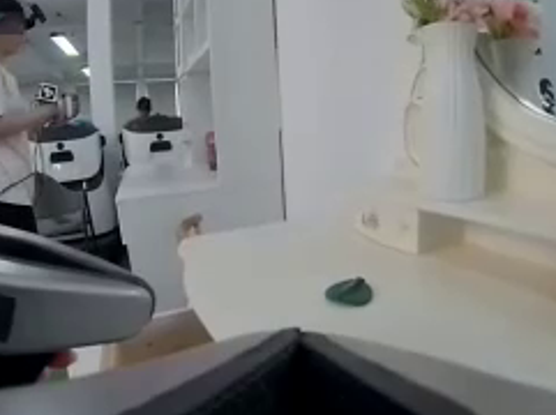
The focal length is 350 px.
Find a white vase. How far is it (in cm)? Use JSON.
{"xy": [451, 125], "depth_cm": 43.6}
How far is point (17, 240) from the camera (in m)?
0.139
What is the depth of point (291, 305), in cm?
38.8
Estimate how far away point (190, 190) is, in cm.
116.8
